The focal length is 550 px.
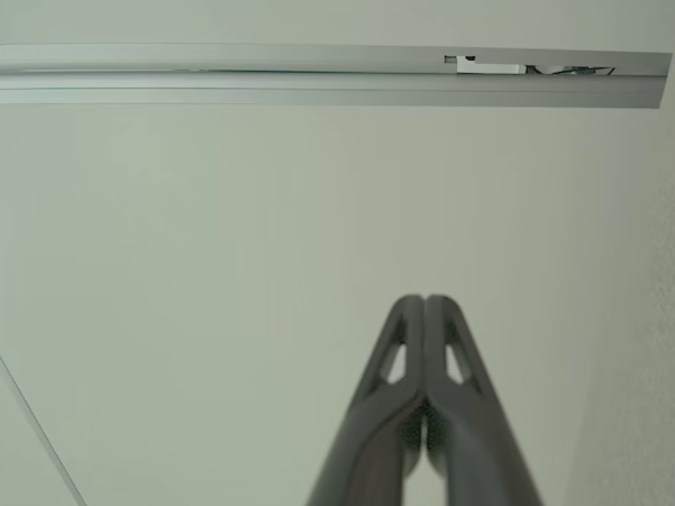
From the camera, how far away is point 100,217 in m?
0.84

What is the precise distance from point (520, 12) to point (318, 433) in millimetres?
778

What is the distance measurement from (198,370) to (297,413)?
0.611 feet

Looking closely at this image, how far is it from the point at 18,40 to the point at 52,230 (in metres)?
0.26

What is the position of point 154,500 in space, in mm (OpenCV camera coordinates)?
(-384, 526, 1211)

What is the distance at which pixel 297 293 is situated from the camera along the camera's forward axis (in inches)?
33.78

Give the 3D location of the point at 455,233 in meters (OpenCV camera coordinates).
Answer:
(0.163, -0.027, 0.752)

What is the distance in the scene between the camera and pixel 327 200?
29.98 inches

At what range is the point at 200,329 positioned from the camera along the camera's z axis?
0.93m

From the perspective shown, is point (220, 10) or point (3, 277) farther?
point (3, 277)

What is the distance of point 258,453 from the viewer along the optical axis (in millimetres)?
1081

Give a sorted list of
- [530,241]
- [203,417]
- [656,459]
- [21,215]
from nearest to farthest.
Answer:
[656,459], [530,241], [21,215], [203,417]

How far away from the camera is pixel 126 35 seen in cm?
69.4

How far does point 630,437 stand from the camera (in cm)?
33.9

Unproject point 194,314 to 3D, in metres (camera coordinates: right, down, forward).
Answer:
(-0.221, 0.098, 0.913)

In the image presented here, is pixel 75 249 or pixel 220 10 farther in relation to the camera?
pixel 75 249

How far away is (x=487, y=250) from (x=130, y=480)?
89.6 centimetres

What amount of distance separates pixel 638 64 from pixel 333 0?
0.35 metres

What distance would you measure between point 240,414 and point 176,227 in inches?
15.38

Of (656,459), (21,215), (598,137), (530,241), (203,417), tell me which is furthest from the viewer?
(203,417)

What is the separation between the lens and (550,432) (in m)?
0.93

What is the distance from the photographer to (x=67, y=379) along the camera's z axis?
3.399 feet

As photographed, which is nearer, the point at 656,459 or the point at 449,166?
the point at 656,459
